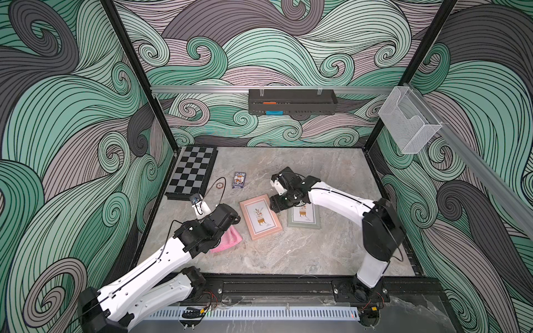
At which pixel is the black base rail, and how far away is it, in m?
(215, 289), 0.746 m
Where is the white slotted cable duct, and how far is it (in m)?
(167, 314), 0.707 m
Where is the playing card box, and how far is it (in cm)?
(238, 182), 105.1 cm
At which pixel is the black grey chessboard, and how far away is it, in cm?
(194, 163), 111.0 cm
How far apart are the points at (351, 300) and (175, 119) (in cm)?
117.2
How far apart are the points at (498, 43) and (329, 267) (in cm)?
89.1
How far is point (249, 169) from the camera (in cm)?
113.5
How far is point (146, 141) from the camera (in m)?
0.985
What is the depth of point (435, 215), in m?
0.796
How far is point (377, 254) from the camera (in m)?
0.493
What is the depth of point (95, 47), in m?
0.683
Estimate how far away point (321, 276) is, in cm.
79.6
